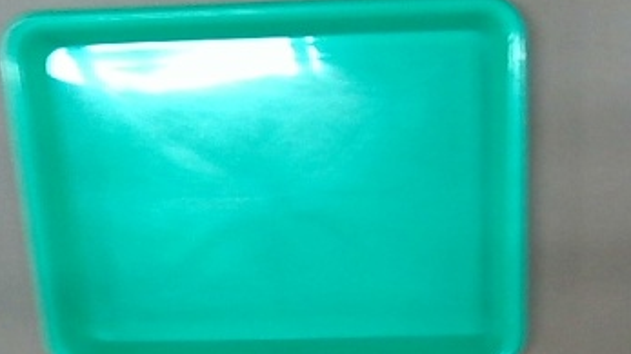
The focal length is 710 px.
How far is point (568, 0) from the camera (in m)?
0.455
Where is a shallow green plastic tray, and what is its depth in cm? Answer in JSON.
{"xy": [273, 187], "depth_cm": 48.7}
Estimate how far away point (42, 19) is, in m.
0.446
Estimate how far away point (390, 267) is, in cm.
49.9
